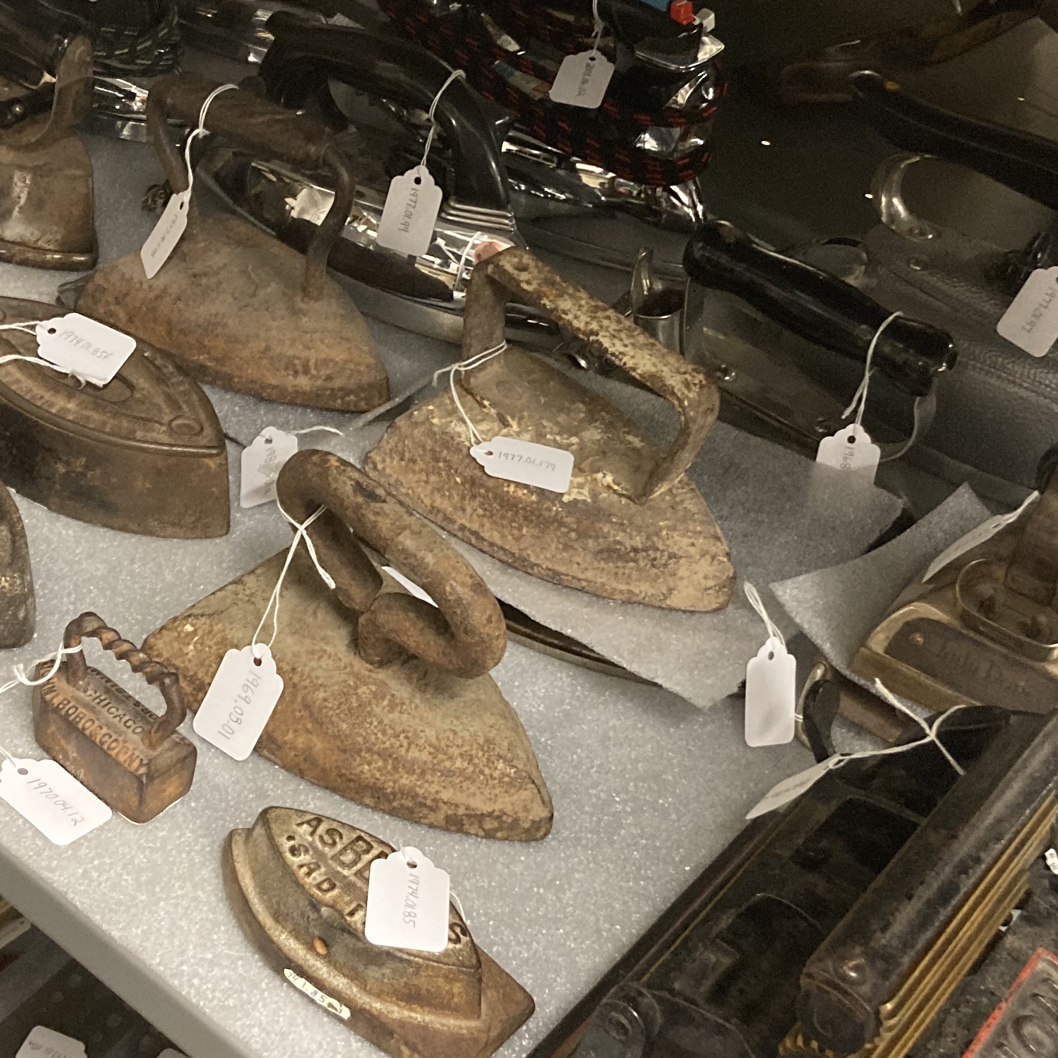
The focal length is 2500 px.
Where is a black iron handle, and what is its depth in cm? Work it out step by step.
Pixel: (817, 305)
Opposite edges: (686, 240), (945, 371)
Apparent size = sqrt((945 - 686)^2 + (371 - 240)^2) = 290 px
Actual size ≈ 11.9 cm
Depth = focal length * actual size / apparent size = 2500 * 11.9 / 290 = 102.6 cm
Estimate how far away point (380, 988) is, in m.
0.816
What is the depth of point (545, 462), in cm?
97.4
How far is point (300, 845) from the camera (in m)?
0.848
